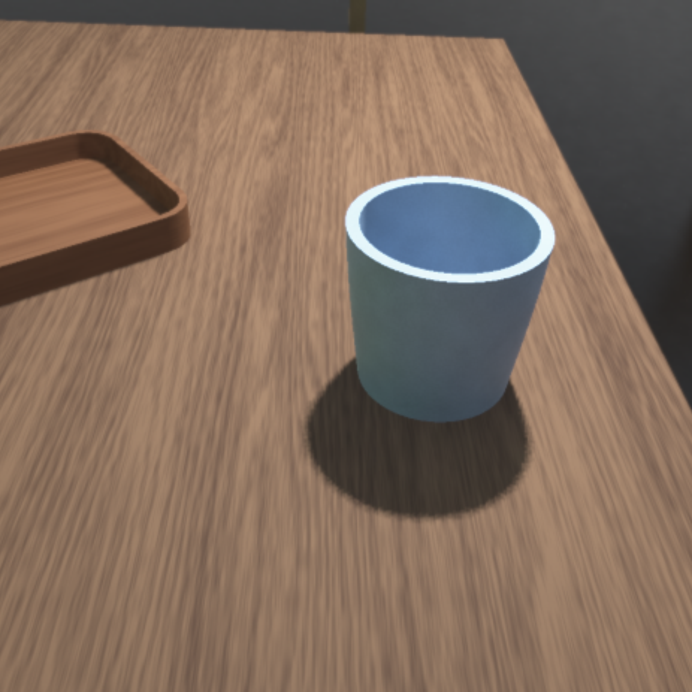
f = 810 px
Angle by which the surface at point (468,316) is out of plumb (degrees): 4
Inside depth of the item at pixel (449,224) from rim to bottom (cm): 5.8
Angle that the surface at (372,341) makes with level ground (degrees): 84
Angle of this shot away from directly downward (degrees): 52
